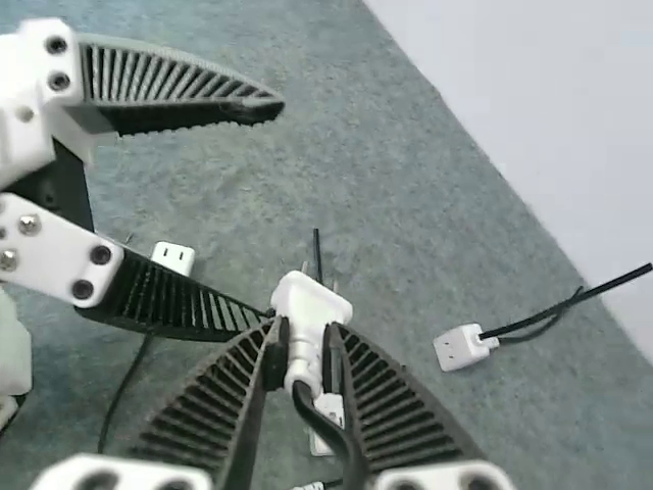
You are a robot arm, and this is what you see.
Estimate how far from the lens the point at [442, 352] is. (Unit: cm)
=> Maybe 40.5 cm.
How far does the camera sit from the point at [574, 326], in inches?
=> Somewhere near 18.7 in.
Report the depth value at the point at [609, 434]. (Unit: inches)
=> Looks like 17.0 in.
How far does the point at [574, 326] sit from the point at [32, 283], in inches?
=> That's roughly 19.2 in.
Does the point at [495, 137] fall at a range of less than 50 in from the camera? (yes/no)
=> yes
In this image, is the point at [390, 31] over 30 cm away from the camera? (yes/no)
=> yes
